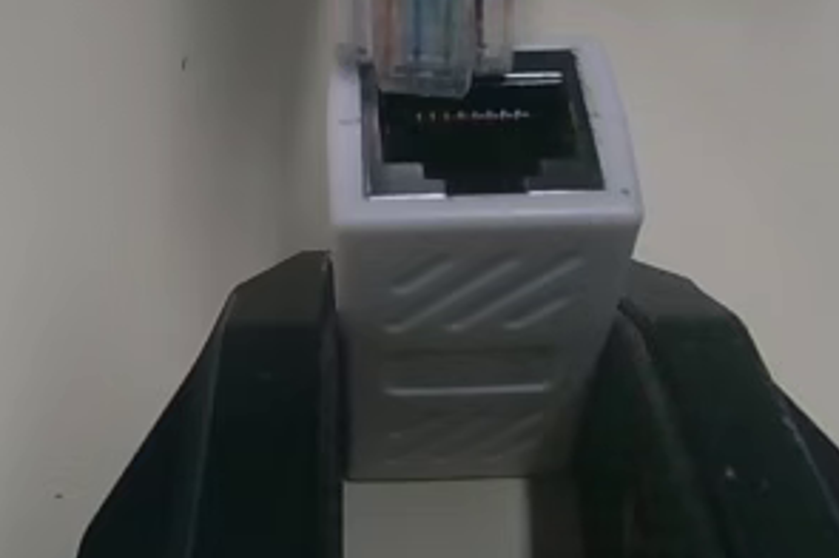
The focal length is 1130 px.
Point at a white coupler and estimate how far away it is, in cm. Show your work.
Pixel: (479, 246)
Edge pixels: (337, 269), (630, 257)
Size in the image = √((630 − 337)² + (269 − 257)²) = 293 px
True size ≈ 1.9 cm
Distance = focal length × true size ÷ size in the image = 1130 × 1.9 ÷ 293 = 7.3 cm
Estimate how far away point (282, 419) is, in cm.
7.0
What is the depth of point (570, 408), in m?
0.086
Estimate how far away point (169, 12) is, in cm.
13.7
